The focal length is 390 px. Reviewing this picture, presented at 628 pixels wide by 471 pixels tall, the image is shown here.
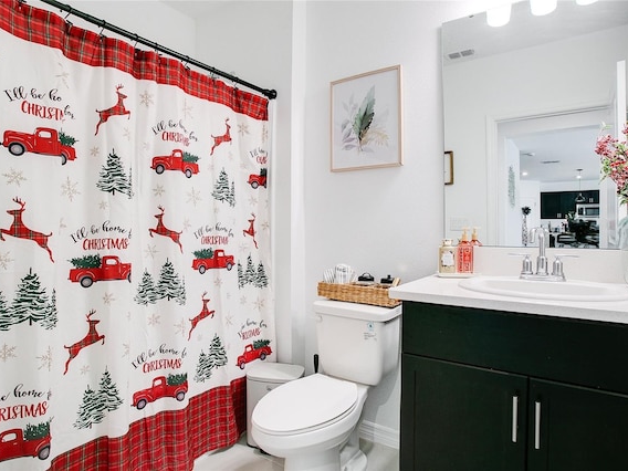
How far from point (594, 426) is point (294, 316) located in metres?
1.56

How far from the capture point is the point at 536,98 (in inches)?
66.4

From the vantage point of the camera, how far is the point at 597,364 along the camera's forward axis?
3.61ft

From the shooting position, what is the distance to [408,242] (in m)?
2.04

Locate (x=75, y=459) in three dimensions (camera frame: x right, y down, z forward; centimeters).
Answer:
(-92, 86, 153)

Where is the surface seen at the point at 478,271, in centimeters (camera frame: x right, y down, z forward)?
(77, 17, 181)

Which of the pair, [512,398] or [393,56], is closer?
[512,398]

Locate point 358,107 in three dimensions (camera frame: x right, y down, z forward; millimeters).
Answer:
(252, -716, 2184)

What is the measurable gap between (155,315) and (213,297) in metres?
0.33

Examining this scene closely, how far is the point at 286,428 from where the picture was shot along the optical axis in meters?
1.46

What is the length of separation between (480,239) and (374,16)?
4.40 feet

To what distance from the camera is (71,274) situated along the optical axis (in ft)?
4.99

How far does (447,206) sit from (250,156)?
1.13 metres

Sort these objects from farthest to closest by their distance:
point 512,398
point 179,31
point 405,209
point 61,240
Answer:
point 179,31, point 405,209, point 61,240, point 512,398

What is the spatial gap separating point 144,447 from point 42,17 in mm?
1753

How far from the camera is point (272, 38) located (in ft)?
7.90

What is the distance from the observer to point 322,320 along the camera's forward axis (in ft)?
6.28

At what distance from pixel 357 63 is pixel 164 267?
1516 millimetres

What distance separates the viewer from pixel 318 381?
1826 mm

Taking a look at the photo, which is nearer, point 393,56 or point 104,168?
point 104,168

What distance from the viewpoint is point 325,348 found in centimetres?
191

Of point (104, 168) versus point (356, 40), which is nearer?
point (104, 168)

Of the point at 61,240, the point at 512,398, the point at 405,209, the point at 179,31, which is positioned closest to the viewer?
the point at 512,398
